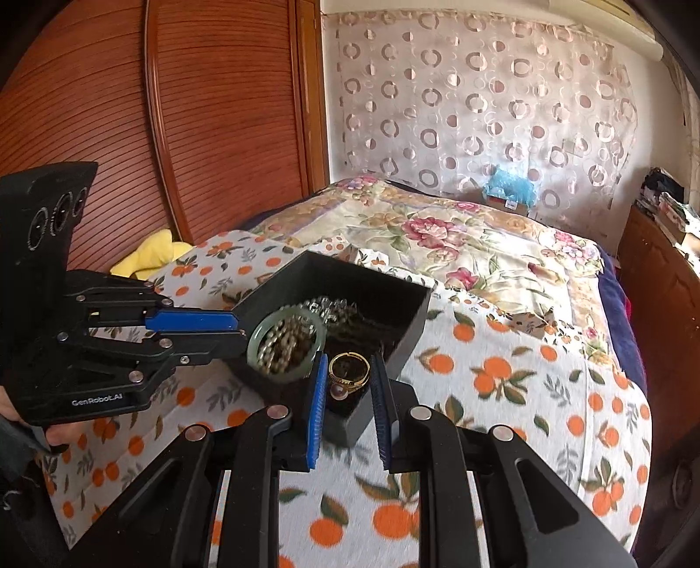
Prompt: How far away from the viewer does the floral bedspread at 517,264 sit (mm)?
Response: 807 millimeters.

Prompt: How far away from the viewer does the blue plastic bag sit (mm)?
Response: 1518 millimeters.

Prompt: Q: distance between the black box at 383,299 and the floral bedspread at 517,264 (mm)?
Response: 812 millimeters.

